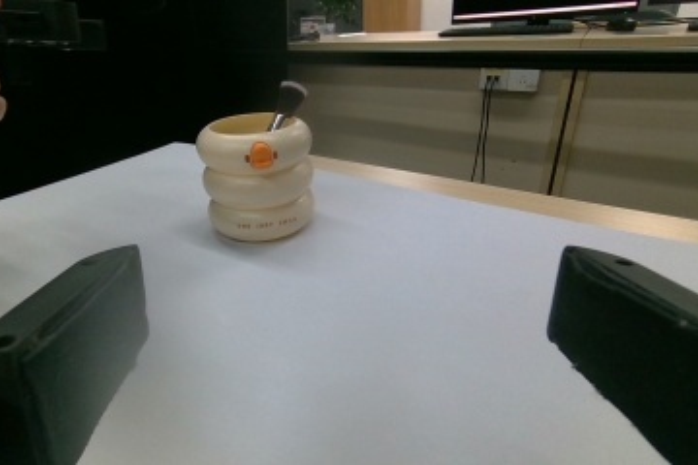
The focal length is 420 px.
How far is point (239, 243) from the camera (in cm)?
38.5
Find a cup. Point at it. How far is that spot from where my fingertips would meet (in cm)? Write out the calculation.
Where the fingertips would meet: pixel (343, 256), depth ≈ 11.2 cm
Cup: pixel (256, 190), depth ≈ 35.2 cm
Forward = object depth − fingertip depth = 35.2 − 11.2 = 24.0 cm
Right of the fingertips ≈ -5.3 cm
Down from the fingertips ≈ -4.1 cm
Total distance = √(forward² + right² + down²) = √(24.0² + (-5.3)² + (-4.1)²) = 24.9 cm
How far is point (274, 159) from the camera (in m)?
0.341
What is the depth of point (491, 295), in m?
0.294
